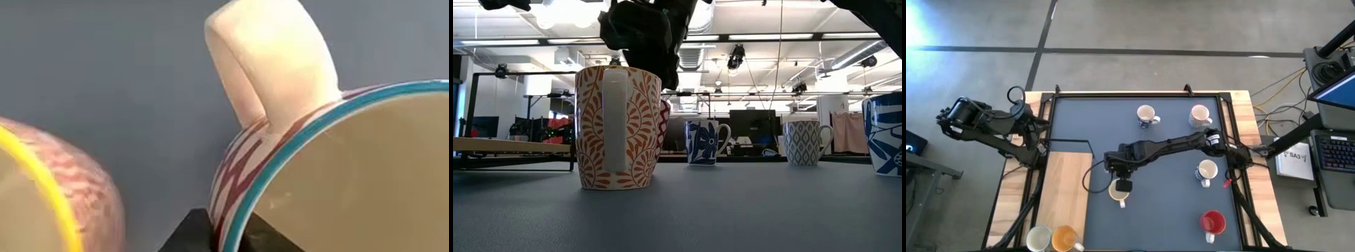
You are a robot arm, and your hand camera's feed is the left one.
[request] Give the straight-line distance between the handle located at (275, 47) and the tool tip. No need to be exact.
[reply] 50 millimeters.
